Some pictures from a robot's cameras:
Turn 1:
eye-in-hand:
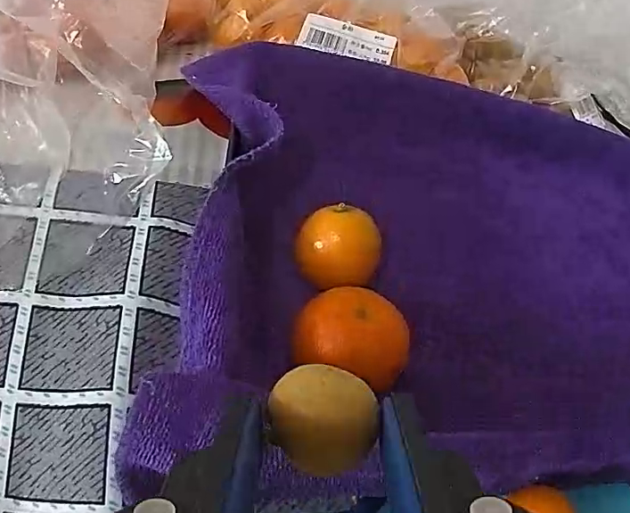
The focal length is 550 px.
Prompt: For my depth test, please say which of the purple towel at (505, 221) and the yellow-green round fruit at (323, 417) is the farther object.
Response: purple towel

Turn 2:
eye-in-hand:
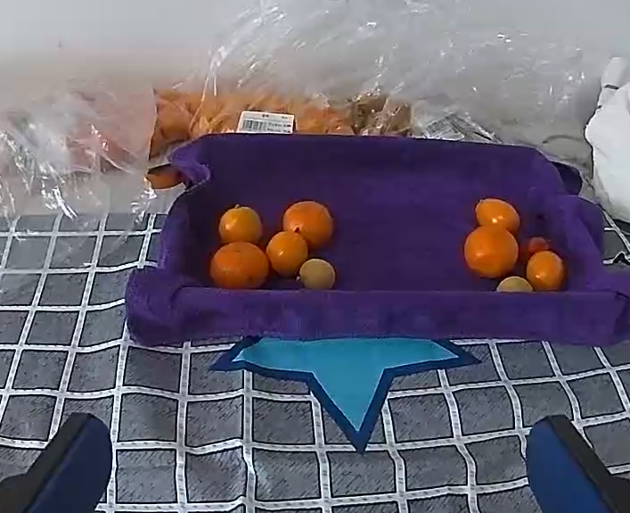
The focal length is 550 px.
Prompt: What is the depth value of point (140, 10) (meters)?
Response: 0.548

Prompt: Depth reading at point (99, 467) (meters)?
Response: 0.104

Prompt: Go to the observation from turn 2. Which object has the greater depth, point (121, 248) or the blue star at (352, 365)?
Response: point (121, 248)

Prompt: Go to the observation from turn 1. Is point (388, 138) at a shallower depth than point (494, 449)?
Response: nope

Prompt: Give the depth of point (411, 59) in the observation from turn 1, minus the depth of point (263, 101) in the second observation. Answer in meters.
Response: -0.235

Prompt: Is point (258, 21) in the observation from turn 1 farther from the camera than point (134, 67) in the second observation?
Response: nope

